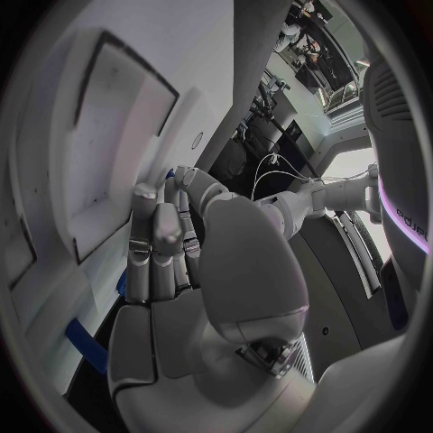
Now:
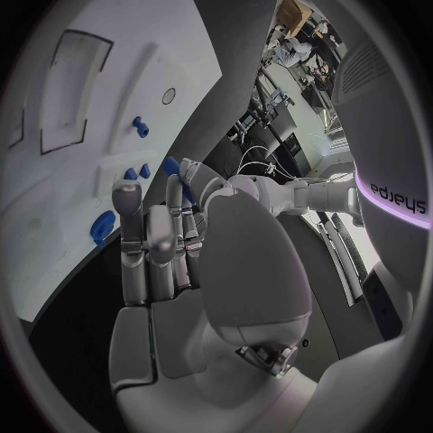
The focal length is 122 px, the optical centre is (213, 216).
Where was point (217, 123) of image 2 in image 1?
[225, 133]
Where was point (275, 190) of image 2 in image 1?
[295, 202]
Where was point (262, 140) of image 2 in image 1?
[264, 132]
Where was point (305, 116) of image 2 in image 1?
[302, 99]
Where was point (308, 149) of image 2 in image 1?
[308, 131]
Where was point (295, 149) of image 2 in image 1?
[295, 132]
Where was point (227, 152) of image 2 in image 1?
[230, 152]
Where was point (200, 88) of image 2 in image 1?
[214, 112]
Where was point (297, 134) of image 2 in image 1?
[297, 120]
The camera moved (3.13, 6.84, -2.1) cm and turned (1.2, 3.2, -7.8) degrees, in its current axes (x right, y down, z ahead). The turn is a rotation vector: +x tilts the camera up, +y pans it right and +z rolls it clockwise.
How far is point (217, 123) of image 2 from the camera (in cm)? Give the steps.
In image 1: (225, 133)
Lens distortion: too large to triangulate
Depth: about 40.3 cm
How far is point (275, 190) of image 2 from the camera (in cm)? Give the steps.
In image 1: (295, 202)
Lens distortion: too large to triangulate
Depth: about 35.0 cm
